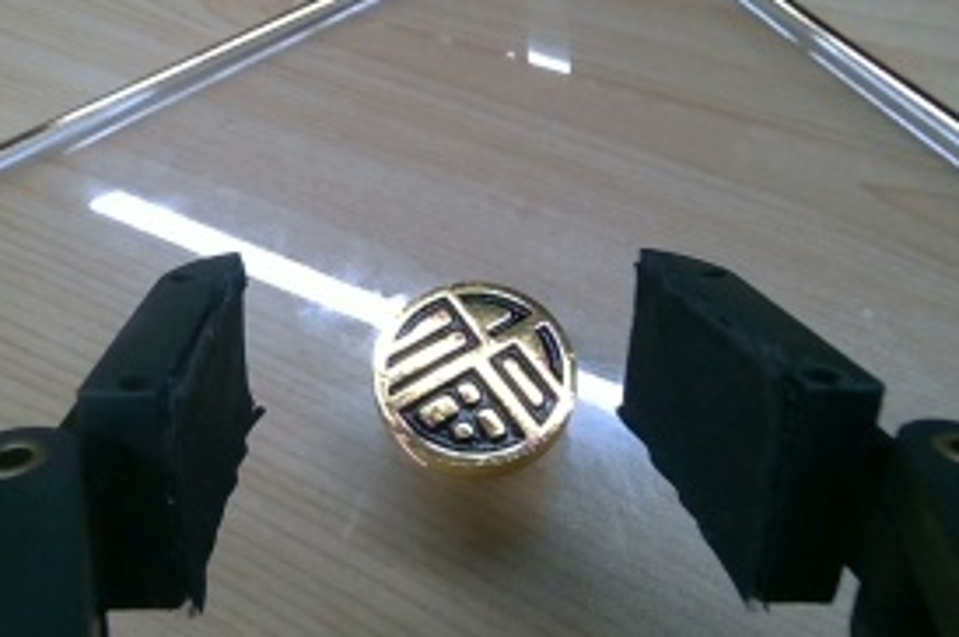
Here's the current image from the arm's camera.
To tow the lid further from the centre of the photo, which side of it should the rope be tied to, left or right? Left
Splitting the image down the middle, would the left piece hold more or less of the lid than the right piece? More
A helper must lay a rope straight from the camera to one object. Which requires the longest rope, the round gold knob or the lid? The lid
If the camera may only move in a straight line, which of the lid or the round gold knob is the longer trip to bump? The lid
